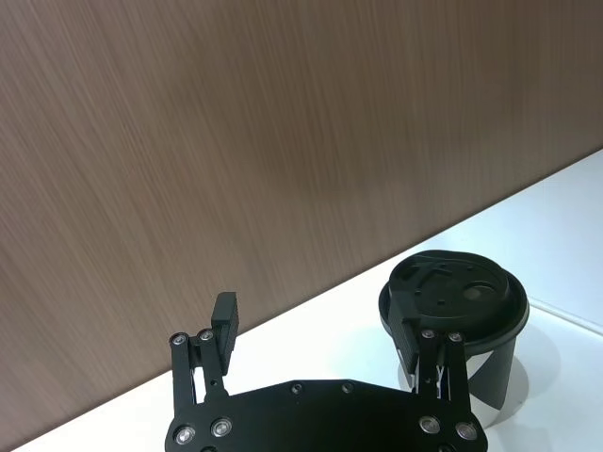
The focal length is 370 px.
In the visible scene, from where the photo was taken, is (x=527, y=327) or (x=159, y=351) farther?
(x=159, y=351)

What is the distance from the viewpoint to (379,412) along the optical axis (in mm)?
116

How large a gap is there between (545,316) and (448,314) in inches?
7.10

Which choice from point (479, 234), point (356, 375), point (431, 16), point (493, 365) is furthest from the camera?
point (479, 234)

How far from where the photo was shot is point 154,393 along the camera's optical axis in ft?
1.231

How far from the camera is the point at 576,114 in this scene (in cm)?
55.0

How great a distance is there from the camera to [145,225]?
0.342 meters

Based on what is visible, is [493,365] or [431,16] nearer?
[493,365]

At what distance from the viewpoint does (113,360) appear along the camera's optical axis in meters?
0.368

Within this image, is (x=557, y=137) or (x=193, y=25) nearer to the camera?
(x=193, y=25)

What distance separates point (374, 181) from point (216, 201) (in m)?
0.186

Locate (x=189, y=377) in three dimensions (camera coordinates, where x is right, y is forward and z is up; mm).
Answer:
(-44, 146, -59)

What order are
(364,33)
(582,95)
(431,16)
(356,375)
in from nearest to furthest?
(356,375) → (364,33) → (431,16) → (582,95)

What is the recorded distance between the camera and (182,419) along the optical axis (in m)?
0.119

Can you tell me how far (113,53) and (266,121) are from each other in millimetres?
139

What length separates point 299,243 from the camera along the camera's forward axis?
16.46 inches

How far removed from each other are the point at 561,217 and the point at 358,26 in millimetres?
340

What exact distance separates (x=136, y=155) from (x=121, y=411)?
0.825 feet

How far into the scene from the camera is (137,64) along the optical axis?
30.1 centimetres

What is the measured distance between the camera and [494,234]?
1.526 ft

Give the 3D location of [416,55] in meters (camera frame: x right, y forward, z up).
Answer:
(0.128, 0.407, 0.191)

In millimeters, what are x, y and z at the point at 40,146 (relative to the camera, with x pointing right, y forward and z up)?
(-206, 291, 65)

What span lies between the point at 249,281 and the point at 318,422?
298 mm
